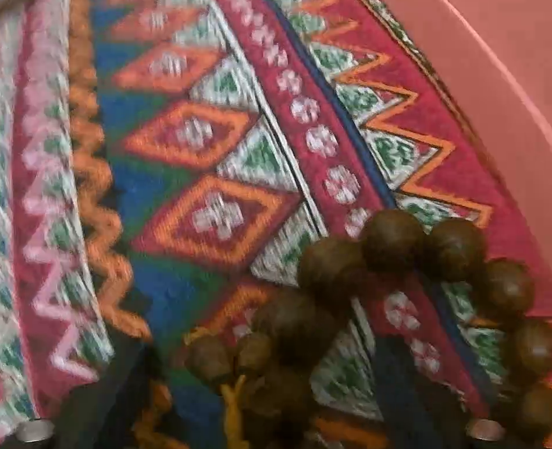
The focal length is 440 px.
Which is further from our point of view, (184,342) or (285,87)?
(285,87)

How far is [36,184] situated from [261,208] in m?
0.074

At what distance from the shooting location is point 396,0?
17.7cm

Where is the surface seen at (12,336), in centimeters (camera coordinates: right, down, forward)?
(-7.3, 3.1, 10.2)

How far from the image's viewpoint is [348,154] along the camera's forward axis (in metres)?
0.139

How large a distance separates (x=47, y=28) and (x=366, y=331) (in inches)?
7.35

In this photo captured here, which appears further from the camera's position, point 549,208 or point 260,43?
point 260,43

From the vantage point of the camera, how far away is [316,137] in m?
0.141

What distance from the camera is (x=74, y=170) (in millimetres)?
130

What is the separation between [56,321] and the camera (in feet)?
0.348

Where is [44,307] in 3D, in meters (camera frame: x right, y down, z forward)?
(-0.064, 0.023, 0.108)

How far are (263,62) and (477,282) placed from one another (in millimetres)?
108

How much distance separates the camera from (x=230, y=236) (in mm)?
122

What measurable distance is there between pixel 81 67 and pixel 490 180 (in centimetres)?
16.0

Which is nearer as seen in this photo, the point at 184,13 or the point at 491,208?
the point at 491,208

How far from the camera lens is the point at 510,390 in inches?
4.06

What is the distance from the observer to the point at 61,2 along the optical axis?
181 millimetres

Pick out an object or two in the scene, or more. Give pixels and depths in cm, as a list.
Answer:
- patterned cloth (171,161): 13.3 cm
